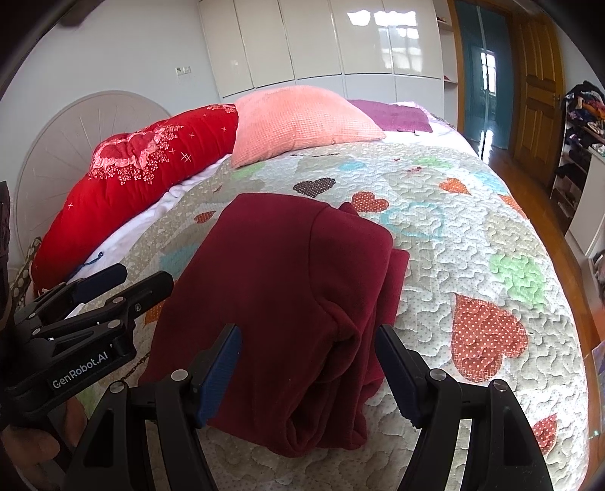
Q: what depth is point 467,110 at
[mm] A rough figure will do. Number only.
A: 1766
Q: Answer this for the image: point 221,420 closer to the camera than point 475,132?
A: Yes
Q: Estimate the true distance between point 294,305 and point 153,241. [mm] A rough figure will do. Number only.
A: 366
